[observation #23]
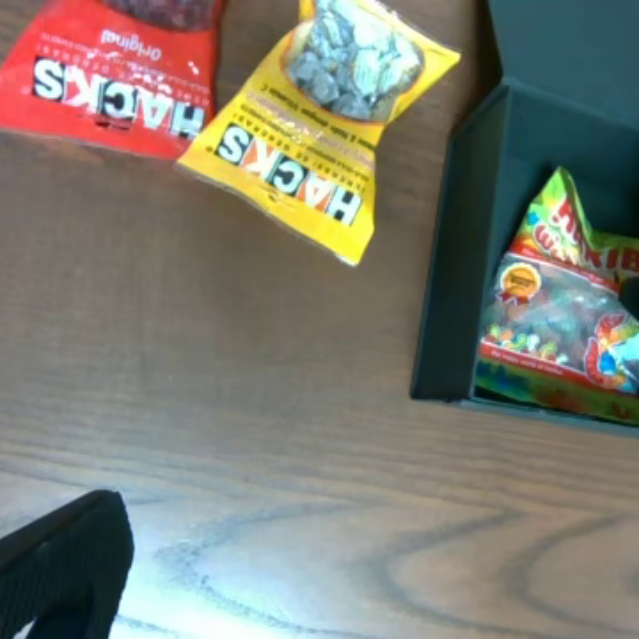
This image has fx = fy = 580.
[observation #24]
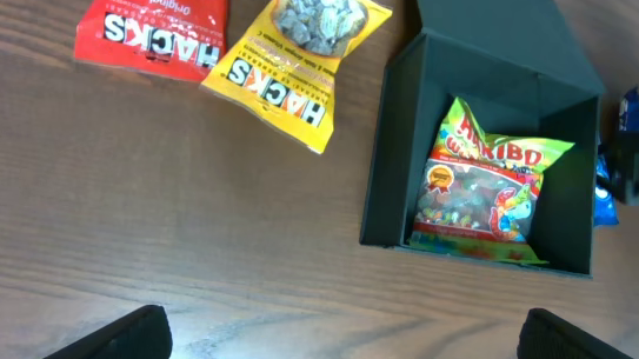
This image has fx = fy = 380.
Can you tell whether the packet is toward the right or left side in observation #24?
Right.

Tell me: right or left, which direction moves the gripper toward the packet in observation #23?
Left.

